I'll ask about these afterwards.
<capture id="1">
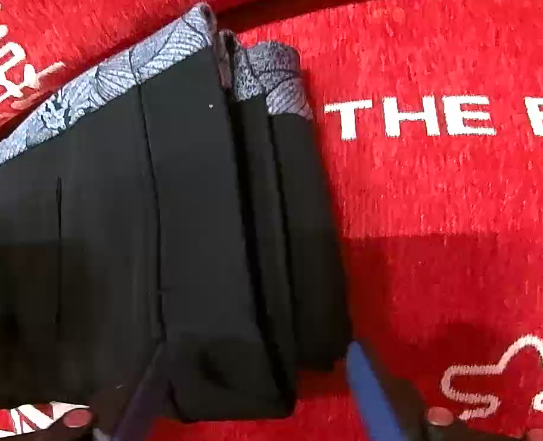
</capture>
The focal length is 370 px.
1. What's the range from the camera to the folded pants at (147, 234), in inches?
6.0 inches
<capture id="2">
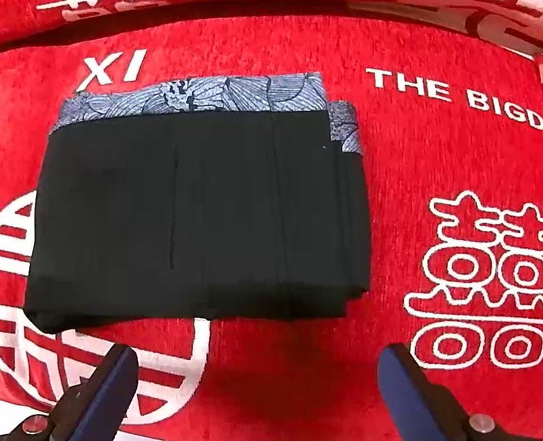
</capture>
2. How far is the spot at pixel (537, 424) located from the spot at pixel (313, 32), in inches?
20.4 inches
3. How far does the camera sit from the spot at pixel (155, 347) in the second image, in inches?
12.3 inches
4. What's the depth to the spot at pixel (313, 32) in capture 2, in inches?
15.3 inches
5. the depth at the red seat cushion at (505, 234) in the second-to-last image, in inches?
6.2 inches
